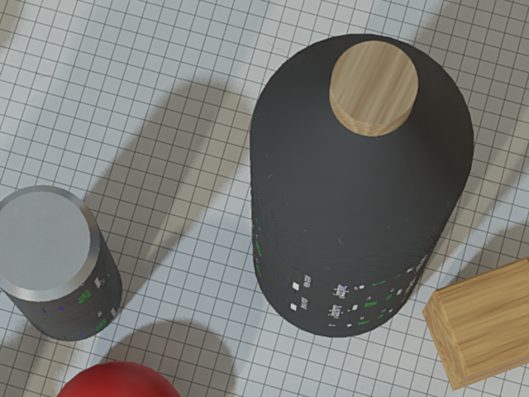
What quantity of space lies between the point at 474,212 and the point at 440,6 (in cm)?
11.5

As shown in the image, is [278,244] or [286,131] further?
[278,244]

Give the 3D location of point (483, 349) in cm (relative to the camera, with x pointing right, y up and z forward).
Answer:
(10.4, -7.2, 81.6)

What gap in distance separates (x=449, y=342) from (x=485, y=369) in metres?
0.026

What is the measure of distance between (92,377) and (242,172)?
146 millimetres

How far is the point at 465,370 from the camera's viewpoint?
81.4 centimetres

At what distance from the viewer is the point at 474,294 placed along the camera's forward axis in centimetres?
82.1

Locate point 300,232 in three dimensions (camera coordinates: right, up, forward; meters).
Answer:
(0.014, -0.013, 0.660)

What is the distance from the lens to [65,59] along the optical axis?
918mm

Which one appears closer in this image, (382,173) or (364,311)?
(382,173)

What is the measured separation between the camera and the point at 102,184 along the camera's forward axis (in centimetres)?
90.3

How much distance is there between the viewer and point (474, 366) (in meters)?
0.814

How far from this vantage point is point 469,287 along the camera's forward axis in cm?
82.2

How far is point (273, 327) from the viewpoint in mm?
886

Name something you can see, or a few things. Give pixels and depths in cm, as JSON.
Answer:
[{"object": "block", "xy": [482, 323], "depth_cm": 81.8}, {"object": "bottle", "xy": [353, 179], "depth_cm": 62.8}]

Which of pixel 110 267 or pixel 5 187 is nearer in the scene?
pixel 110 267

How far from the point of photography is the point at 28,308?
783mm

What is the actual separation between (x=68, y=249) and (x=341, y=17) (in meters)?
0.241
